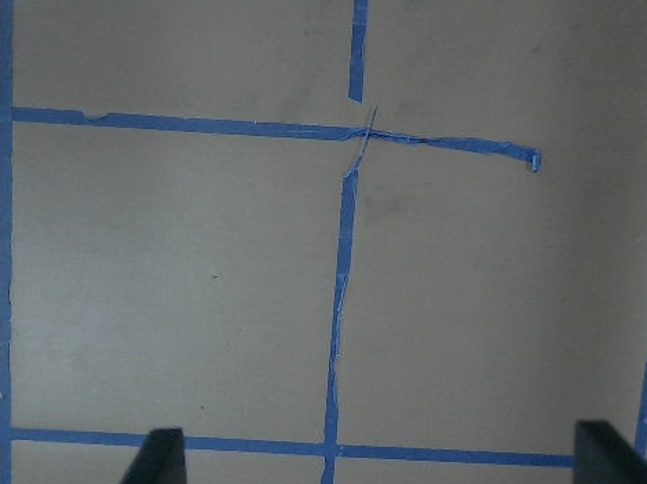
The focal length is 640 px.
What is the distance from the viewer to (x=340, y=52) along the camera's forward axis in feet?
1.44

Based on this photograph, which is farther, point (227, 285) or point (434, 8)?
point (227, 285)

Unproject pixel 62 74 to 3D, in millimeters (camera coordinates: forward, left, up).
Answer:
(440, 182, 117)

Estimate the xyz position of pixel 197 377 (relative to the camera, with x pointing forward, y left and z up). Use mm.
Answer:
(482, 94, -101)

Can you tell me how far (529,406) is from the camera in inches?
19.27

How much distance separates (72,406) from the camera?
0.48 metres

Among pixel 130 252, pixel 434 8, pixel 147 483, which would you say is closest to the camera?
pixel 147 483

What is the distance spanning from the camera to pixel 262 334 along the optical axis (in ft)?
1.56

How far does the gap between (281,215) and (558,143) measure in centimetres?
20.4

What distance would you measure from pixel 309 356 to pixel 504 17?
0.28m

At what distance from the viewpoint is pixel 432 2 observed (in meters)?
0.43

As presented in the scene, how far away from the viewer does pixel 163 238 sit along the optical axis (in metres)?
0.46

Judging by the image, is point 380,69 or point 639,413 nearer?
point 380,69

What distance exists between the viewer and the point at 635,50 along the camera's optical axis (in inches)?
17.37

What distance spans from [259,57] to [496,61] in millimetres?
166

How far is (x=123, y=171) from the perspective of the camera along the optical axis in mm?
453

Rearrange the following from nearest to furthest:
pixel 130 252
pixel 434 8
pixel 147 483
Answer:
pixel 147 483, pixel 434 8, pixel 130 252

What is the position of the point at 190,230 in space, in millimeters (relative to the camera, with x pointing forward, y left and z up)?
(462, 96, 9)

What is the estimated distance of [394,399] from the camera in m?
0.49

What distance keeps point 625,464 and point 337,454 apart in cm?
39.1

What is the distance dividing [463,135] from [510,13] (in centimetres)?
9.0

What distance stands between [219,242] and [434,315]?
0.17 m

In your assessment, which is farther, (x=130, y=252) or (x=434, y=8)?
(x=130, y=252)
